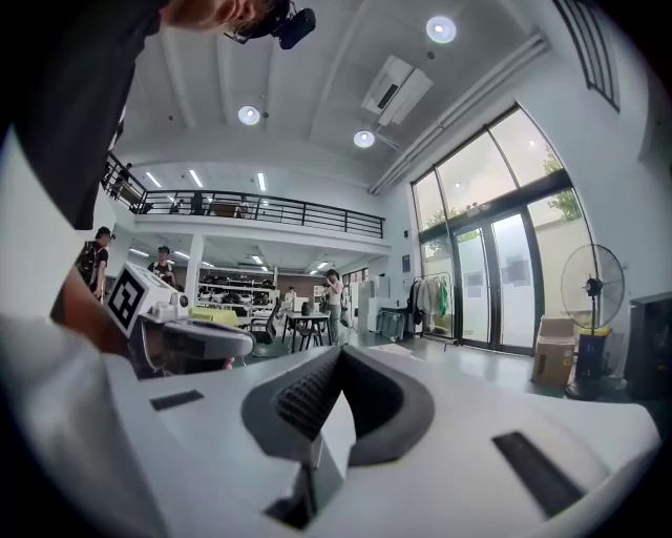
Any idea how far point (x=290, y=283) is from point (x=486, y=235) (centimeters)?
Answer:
From point (x=290, y=283) to point (x=486, y=235) it is 721.3 centimeters.
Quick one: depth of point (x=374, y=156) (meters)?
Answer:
Relative to the camera, point (x=374, y=156) sits at a depth of 5.012 meters.
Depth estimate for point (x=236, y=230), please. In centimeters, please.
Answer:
Point (x=236, y=230) lies at roughly 339.8 centimeters from the camera.
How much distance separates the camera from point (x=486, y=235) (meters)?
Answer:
Measured from the camera, point (x=486, y=235) is 2.439 meters away.
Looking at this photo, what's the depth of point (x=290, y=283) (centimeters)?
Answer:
Relative to the camera, point (x=290, y=283) sits at a depth of 718.7 centimeters.
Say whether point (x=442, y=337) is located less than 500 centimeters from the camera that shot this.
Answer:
Yes
